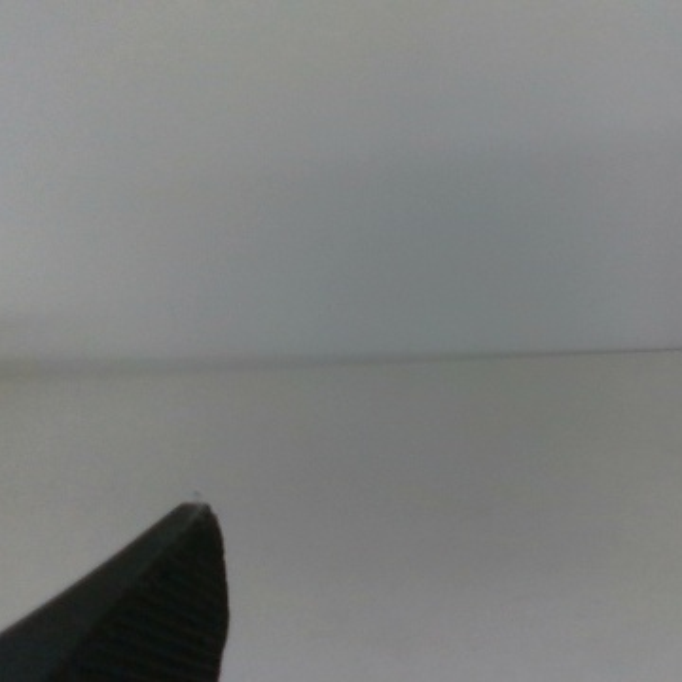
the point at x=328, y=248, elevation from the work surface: 11.5 centimeters.
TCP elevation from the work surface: 35.2 centimeters.
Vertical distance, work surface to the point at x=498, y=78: 22.8 centimeters.
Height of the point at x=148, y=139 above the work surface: 21.3 centimeters.
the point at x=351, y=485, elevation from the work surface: 0.0 centimeters.
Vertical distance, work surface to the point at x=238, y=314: 5.6 centimeters.
